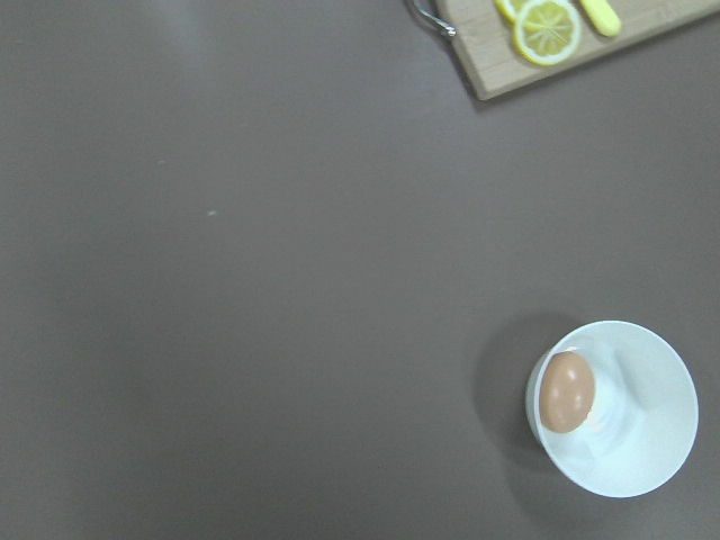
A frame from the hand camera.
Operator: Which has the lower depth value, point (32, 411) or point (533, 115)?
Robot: point (32, 411)
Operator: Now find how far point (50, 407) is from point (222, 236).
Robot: about 0.170 meters
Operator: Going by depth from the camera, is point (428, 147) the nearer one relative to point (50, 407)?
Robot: nope
